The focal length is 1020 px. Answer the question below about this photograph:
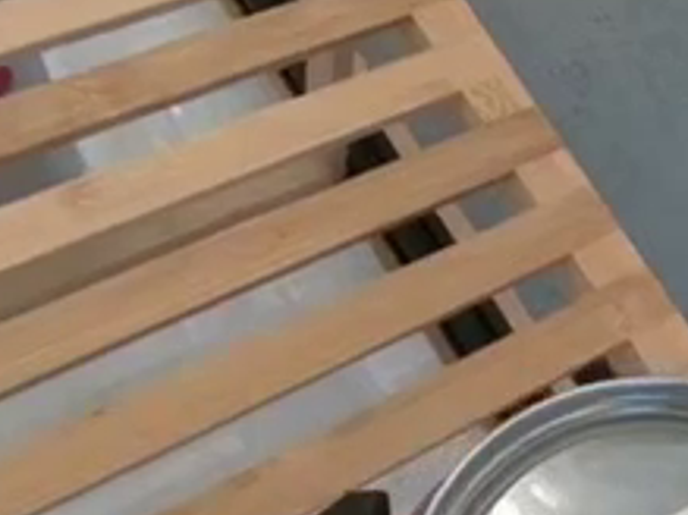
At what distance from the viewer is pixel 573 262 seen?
251mm

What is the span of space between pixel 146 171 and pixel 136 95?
22 millimetres

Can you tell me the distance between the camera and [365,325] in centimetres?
24.0

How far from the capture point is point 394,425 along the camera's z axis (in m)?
0.228

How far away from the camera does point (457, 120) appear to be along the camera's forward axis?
272 millimetres

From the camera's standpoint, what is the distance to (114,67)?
0.273 metres

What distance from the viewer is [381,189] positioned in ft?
0.847

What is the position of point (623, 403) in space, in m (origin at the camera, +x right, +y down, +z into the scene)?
(0.025, 0.013, 0.091)

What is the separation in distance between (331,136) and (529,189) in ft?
0.165

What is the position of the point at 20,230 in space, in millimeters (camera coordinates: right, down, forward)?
(-69, -5, 249)

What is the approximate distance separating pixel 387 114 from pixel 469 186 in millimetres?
28

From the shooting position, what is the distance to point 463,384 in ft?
0.765

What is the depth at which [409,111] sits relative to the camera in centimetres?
26.9

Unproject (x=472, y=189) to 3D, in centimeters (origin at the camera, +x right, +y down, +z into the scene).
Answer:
(3.3, -1.7, 26.0)

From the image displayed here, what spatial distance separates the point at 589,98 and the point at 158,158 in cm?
131.1

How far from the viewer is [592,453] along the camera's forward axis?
0.294 feet
